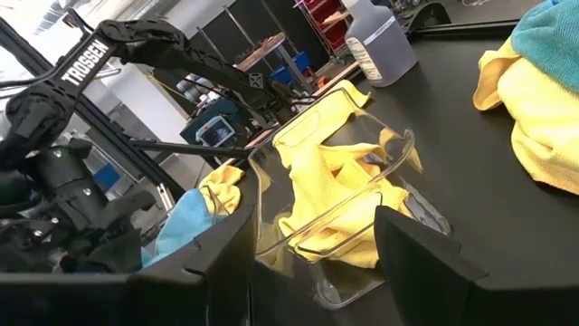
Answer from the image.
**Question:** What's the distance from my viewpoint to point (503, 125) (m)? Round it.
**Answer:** Approximately 0.32 m.

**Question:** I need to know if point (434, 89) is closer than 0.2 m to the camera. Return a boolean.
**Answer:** False

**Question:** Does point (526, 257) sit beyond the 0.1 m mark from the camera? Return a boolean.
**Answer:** True

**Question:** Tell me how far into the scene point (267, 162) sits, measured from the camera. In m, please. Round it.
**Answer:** About 0.43 m.

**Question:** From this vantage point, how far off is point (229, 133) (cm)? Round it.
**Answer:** I'd say 295 cm.

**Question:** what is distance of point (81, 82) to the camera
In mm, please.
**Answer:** Its depth is about 414 mm.

